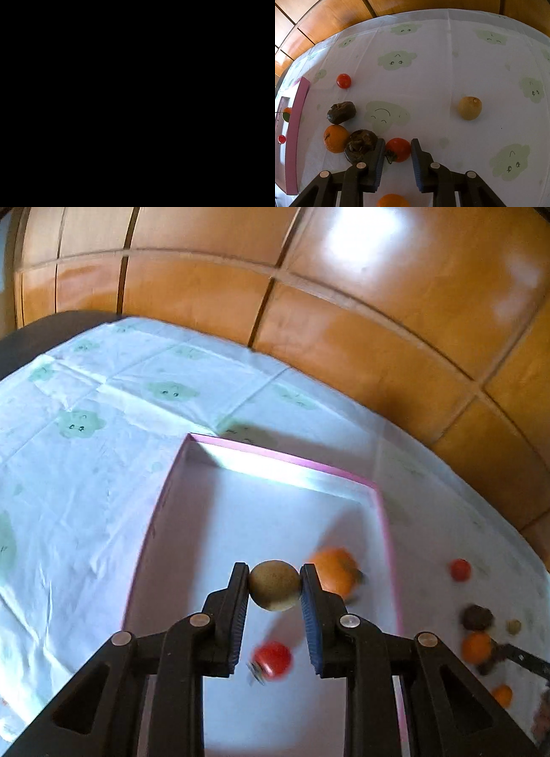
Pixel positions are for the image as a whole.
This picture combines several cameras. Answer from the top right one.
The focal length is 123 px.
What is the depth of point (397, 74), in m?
0.178
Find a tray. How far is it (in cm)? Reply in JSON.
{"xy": [294, 129], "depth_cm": 19.9}
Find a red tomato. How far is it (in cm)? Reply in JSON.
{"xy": [398, 149], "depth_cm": 12.0}
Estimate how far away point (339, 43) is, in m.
0.290
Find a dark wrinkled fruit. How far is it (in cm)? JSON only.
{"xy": [361, 144], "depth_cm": 12.7}
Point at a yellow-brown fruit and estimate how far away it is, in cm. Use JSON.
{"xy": [470, 108], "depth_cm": 11.0}
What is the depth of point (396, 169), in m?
0.128
